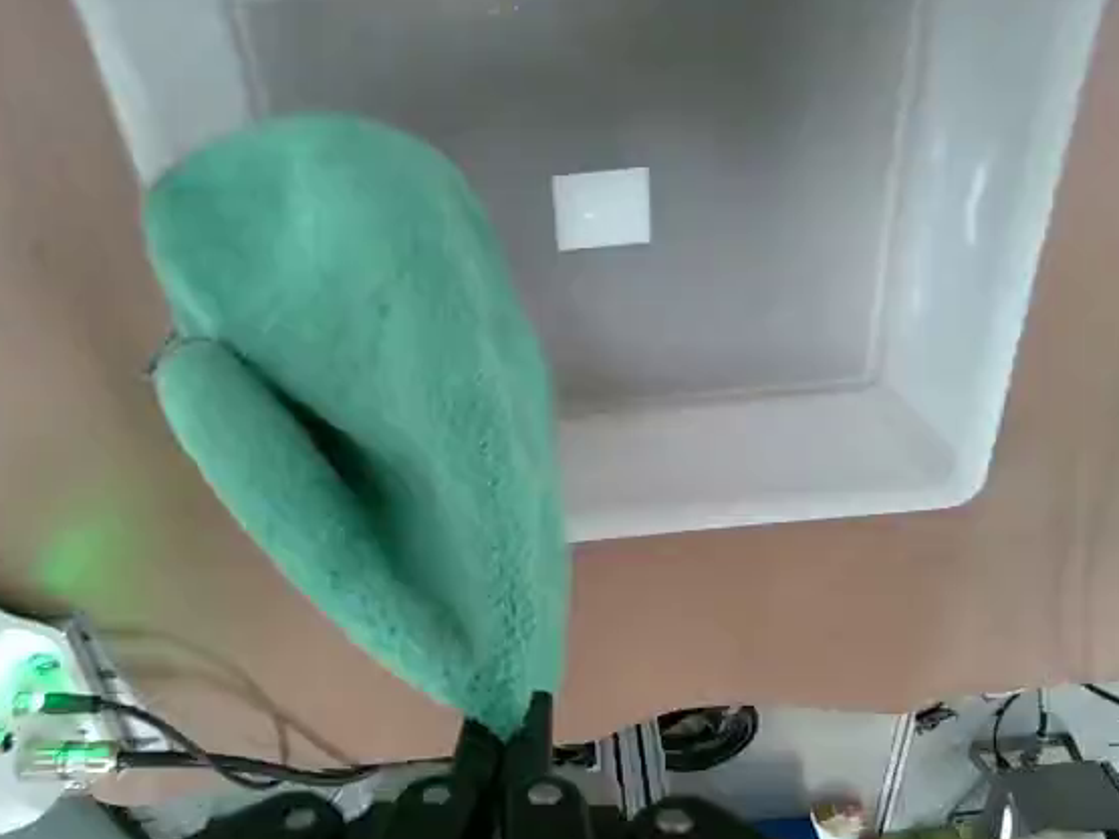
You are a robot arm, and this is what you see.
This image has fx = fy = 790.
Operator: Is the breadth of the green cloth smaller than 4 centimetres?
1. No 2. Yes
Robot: 1
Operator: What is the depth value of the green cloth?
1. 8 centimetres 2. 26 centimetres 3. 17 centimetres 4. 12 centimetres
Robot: 3
